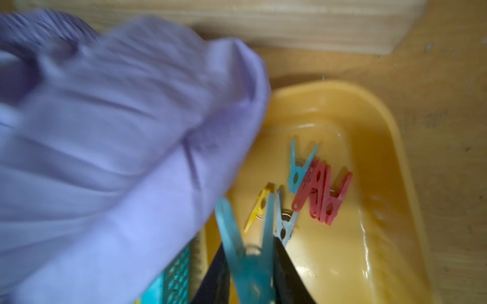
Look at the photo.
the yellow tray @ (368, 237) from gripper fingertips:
14.0 cm
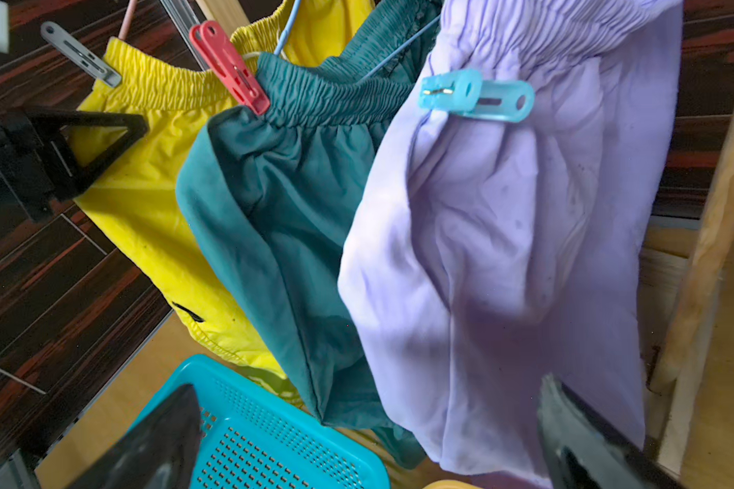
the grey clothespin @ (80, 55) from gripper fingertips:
31.8 cm
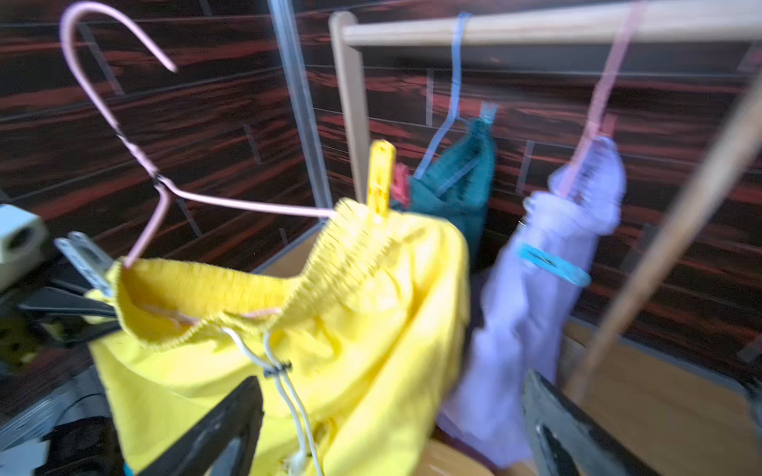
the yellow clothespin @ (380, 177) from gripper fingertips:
13.1 cm
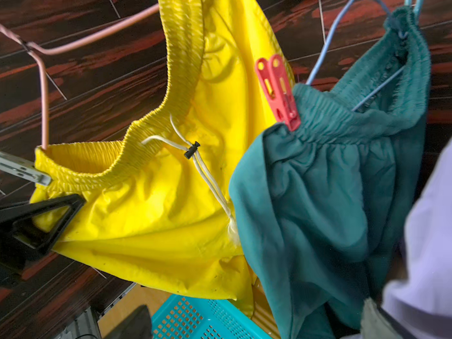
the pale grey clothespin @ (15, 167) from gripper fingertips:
30.9 cm
